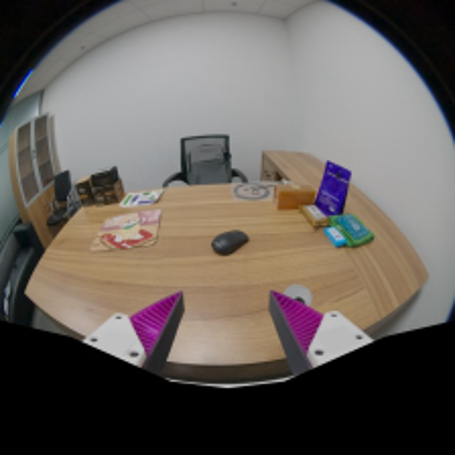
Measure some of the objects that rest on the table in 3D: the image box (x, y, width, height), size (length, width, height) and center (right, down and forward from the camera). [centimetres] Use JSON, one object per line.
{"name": "black computer mouse", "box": [211, 230, 39, 26], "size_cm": [9.8, 5.2, 3.2], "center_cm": [0.7, 4.1, 48.1]}

